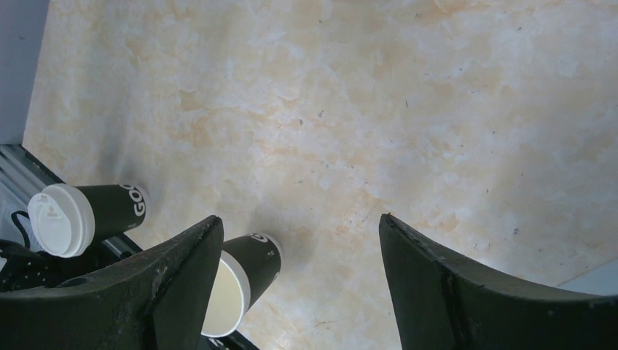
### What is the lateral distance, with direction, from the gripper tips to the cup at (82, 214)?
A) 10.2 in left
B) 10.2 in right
A)

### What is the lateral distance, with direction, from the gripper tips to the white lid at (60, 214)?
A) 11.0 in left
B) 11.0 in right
A)

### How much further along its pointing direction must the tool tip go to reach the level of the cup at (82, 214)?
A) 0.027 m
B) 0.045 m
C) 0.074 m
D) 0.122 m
D)

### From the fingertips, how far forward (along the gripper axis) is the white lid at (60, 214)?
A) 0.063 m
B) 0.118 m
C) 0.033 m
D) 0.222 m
B)

